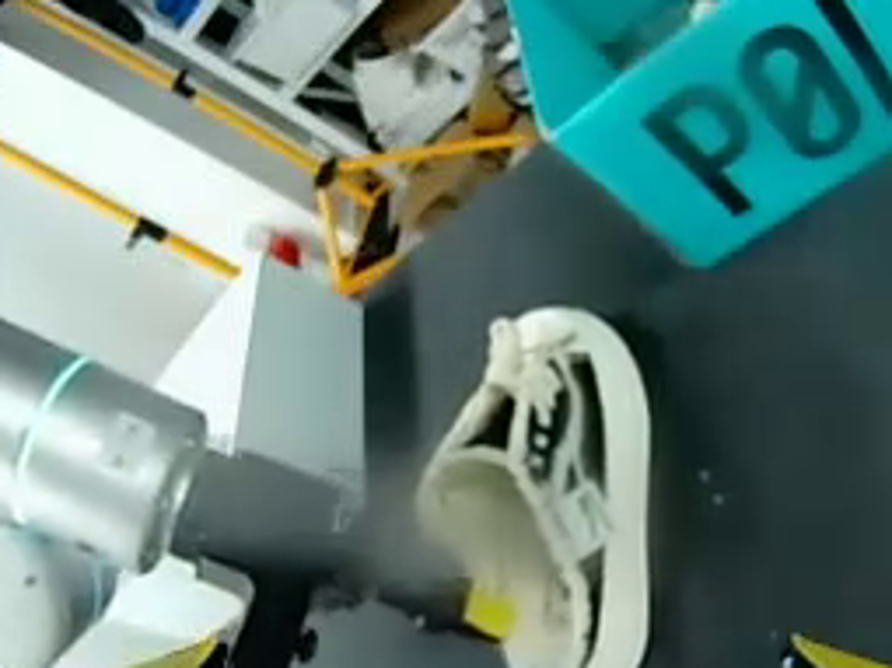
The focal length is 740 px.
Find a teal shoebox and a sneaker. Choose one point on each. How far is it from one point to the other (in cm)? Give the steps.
Teal shoebox: at (711, 75), depth: about 35.9 cm
Sneaker: at (533, 484), depth: about 39.0 cm
Difference in the image plane: about 23.8 cm
Depth difference = 39.0 - 35.9 = 3.1 cm
Straight-line distance = sqrt(difference in the image plane^2 + depth difference^2) = sqrt(23.8^2 + 3.1^2) = 24.0 cm
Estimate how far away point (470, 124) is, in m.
2.463
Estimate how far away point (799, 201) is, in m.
0.432
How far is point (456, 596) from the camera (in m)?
0.392
